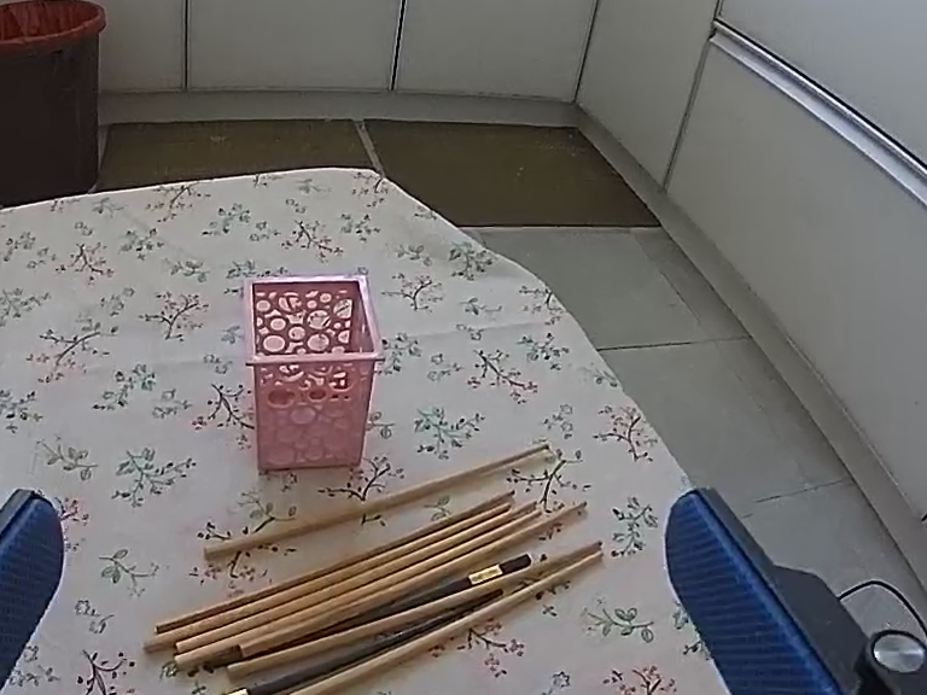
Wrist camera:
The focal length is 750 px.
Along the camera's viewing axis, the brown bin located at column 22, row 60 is 97 cm out.
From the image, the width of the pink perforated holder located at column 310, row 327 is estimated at 7 cm.
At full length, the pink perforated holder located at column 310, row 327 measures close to 12 cm.
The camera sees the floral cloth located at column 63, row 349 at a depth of 52 cm.
